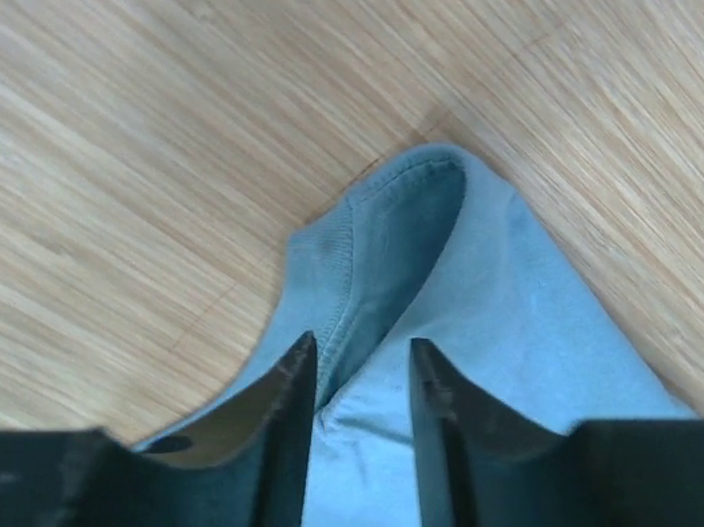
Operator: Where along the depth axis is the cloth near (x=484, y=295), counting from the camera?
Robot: 172 millimeters
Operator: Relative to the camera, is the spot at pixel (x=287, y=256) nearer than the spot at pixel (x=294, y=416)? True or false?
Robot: false
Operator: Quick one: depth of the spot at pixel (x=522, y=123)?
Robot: 160 millimeters
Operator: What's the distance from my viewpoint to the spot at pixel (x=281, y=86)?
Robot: 155 millimeters
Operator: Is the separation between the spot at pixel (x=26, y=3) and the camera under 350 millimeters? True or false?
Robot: true
